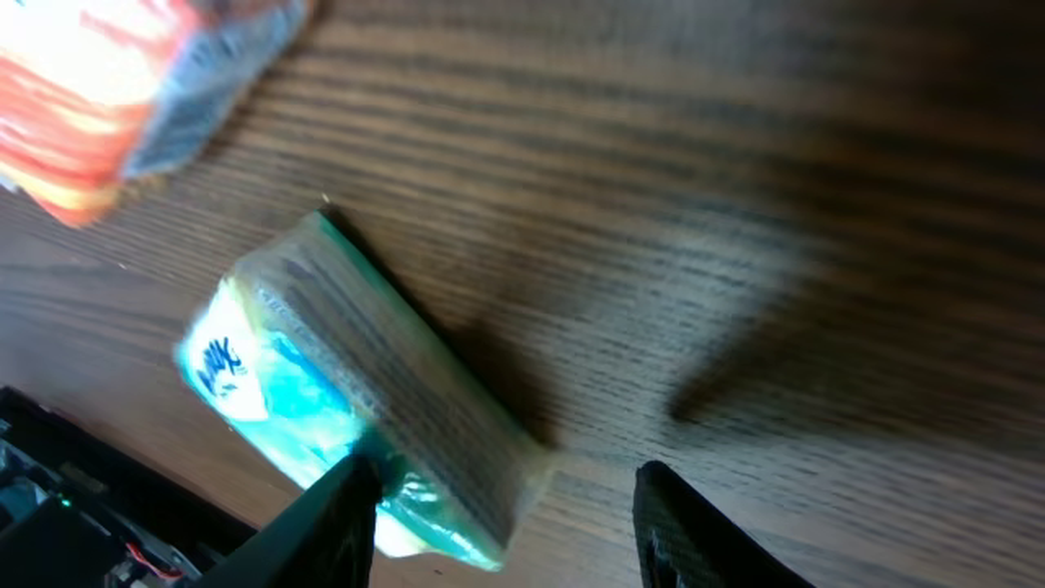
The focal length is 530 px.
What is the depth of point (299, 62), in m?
0.086
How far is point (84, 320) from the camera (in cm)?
22.1
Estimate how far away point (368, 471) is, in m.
0.090
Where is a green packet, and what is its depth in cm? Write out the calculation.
Pixel: (311, 353)
Edges: (228, 273), (506, 550)
Span in pixels = √((506 - 228)² + (550 - 273)²) = 392 px
True span ≈ 7.0 cm
Distance = focal length · true span / span in pixels = 530 · 7.0 / 392 = 9.5 cm
